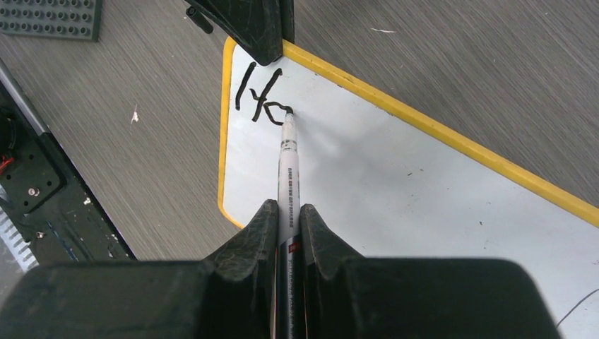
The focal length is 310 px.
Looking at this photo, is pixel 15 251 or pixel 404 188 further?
pixel 15 251

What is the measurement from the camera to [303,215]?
125mm

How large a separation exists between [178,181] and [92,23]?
0.696ft

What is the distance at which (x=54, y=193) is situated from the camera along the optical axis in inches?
14.40

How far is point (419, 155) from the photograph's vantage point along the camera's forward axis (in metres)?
0.15

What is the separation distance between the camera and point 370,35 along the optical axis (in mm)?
319

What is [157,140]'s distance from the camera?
1.157ft

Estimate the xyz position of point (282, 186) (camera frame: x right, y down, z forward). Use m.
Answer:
(-0.006, 0.006, 0.138)

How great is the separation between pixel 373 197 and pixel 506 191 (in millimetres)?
70

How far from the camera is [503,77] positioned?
0.30m

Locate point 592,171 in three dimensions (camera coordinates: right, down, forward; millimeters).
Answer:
(284, -2, 290)

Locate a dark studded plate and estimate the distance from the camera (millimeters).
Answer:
[49,17], 365 millimeters

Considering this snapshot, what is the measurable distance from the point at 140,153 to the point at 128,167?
0.02m

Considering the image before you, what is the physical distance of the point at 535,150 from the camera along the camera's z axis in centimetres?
29.6

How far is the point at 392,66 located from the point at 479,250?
8.26 inches

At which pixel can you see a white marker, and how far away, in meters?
(288, 170), 0.142 meters

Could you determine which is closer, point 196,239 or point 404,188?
point 404,188

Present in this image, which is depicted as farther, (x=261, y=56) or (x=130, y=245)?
(x=130, y=245)

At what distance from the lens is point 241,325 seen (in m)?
0.06
